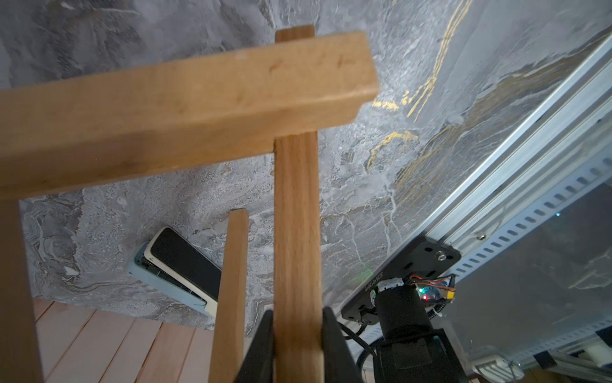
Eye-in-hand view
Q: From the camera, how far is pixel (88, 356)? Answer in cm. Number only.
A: 35.8
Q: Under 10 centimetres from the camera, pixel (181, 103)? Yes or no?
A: yes
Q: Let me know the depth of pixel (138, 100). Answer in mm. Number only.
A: 73
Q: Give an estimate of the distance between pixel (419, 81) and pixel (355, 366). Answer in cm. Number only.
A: 18.6
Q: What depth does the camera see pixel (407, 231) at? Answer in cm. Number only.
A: 26.2
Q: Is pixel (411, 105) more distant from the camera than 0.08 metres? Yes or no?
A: yes
